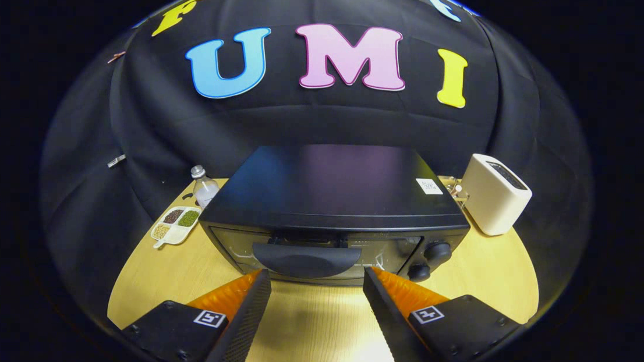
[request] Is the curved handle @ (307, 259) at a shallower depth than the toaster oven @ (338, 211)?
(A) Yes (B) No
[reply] A
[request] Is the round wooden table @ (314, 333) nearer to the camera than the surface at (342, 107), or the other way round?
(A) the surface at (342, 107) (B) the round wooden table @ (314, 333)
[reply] B
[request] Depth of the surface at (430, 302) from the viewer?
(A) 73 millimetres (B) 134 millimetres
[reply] A
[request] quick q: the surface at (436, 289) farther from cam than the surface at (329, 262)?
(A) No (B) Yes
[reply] B
